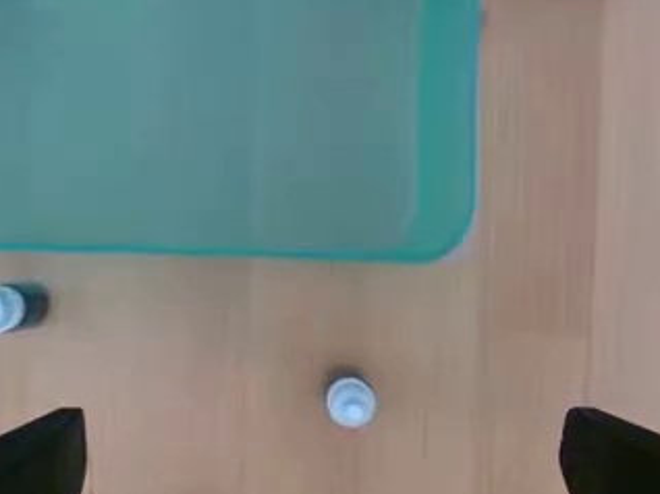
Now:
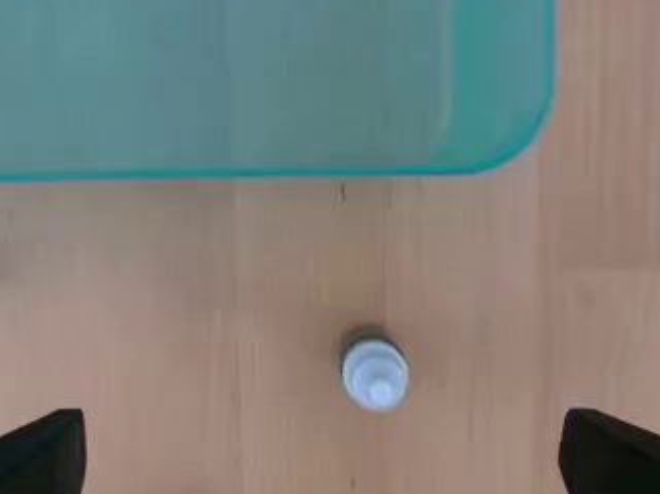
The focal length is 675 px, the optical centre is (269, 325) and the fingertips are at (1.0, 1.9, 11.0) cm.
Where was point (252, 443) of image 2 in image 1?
[253, 452]
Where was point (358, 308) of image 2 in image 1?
[339, 353]
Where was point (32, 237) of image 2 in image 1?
[94, 290]
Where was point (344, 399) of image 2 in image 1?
[327, 420]
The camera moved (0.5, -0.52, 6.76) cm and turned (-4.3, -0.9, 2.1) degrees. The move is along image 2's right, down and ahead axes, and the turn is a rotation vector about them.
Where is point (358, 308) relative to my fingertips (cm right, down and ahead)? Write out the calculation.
Same point in image 1: (339, 353)
Lens distortion: small
Without the rotation = (339, 353) rotated by (4.3, 0.9, -2.1) degrees = (350, 300)
Parallax in x = 350 - 358 = -8 px, too small to triangulate
Depth by eye ~ 21.4 cm
Right of the camera = (x - centre x) * depth / focal length = (358 - 269) * 21.4 / 675 = 2.8 cm
Down from the camera = (y - centre y) * depth / focal length = (308 - 325) * 21.4 / 675 = -0.5 cm
From the fingertips = (right, down, depth) - fingertips = (2.8, -0.5, 21.4) - (1.0, 1.9, 11.0) = (1.8, -2.4, 10.4) cm
Would closing now pinch that exact spot? no
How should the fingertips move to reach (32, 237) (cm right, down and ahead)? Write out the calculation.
Same point in image 1: (94, 290)
Lens distortion: small
Without the rotation = (94, 290) rotated by (4.3, 0.9, -2.1) degrees = (102, 245)
Parallax in x = 102 - 32 = 70 px
Pixels from centre = 102 - 269 = -167 px
Depth = (focal length * move right - pixels from centre * move ahead) / parallax = (675 * 0.5 - (-167) * 6.76) / 70 = (337.5 - (-1128.92)) / 70 = 1466.42 / 70 = 20.9 cm
Right of the camera = (x - centre x) * depth / focal length = (32 - 269) * 20.9 / 675 = -7.3 cm
Down from the camera = (y - centre y) * depth / focal length = (237 - 325) * 20.9 / 675 = -2.7 cm
From the fingertips = (right, down, depth) - fingertips = (-7.3, -2.7, 20.9) - (1.0, 1.9, 11.0) = (-8.3, -4.6, 9.9) cm
Would closing now pinch that exact spot? no
